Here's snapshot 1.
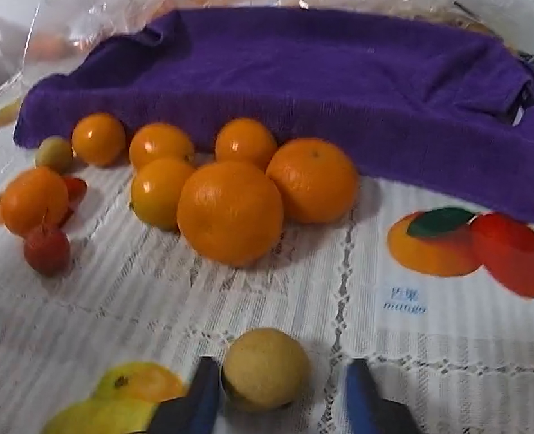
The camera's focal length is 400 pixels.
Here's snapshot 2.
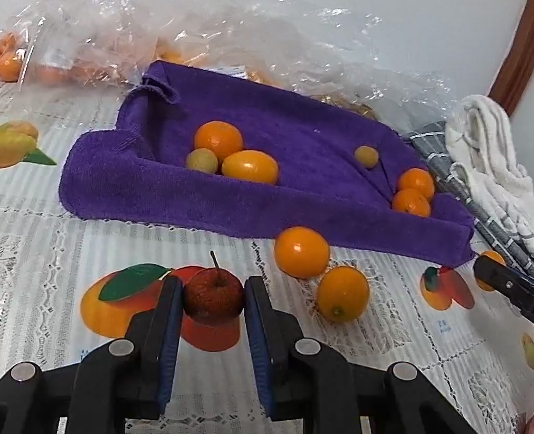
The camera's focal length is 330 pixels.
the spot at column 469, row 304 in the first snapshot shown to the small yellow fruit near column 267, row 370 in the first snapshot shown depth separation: 3 centimeters
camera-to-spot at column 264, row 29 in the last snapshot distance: 39 centimeters
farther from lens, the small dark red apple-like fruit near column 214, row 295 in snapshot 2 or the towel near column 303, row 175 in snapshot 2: The towel
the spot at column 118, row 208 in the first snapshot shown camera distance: 20 centimeters
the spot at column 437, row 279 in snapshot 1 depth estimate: 15 centimeters
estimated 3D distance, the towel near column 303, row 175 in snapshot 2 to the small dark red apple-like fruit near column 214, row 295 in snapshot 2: 21 centimeters
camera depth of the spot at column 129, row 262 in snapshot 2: 17 centimeters
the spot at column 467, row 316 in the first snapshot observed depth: 14 centimeters
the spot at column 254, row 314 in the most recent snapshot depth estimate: 10 centimeters
